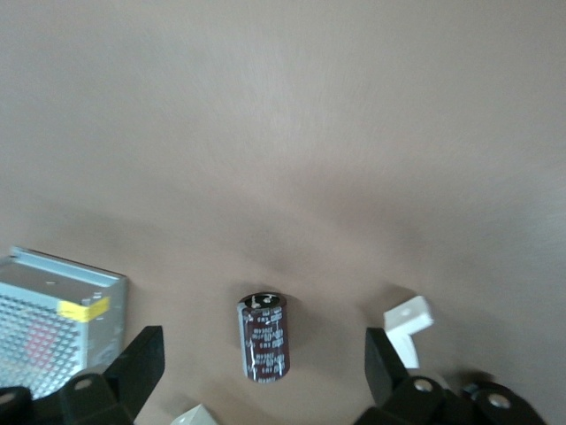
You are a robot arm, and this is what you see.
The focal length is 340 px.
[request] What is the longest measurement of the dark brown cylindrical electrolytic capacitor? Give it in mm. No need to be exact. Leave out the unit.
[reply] 53
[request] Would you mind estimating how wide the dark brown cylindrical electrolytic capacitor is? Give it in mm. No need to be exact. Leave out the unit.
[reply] 28
